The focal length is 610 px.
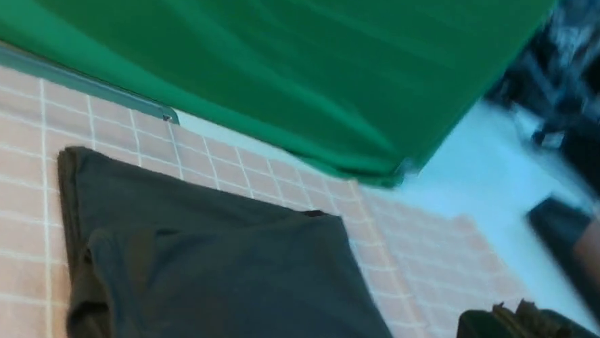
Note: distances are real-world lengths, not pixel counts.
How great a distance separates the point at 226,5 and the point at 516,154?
117.1 centimetres

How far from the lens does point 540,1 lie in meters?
0.796

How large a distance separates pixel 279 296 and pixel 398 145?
1.475 ft

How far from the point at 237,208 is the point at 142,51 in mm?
207

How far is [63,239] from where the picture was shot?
1.570 ft

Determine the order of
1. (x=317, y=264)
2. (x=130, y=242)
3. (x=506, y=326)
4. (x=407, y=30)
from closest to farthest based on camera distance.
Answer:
(x=506, y=326) < (x=130, y=242) < (x=317, y=264) < (x=407, y=30)

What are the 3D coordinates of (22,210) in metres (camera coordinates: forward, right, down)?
(0.475, -0.220, 0.033)

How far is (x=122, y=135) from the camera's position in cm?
63.1

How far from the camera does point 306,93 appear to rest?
0.797 m

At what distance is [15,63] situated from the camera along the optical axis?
611 mm

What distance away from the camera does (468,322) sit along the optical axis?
111 millimetres

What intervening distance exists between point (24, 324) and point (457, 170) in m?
0.989

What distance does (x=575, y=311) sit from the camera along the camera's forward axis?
1.091m

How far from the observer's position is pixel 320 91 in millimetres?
802

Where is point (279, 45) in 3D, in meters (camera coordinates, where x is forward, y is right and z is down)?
(0.736, -0.024, -0.146)

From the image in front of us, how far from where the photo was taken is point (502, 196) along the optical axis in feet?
4.268

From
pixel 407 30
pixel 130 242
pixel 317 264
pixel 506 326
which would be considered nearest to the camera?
pixel 506 326

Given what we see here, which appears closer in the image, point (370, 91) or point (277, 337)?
point (277, 337)

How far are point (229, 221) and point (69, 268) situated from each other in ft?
0.642

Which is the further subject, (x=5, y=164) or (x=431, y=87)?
(x=431, y=87)

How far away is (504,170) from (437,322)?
0.782 meters

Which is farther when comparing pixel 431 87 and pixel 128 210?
pixel 431 87

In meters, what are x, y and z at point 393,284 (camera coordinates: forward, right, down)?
(0.749, 0.114, 0.141)
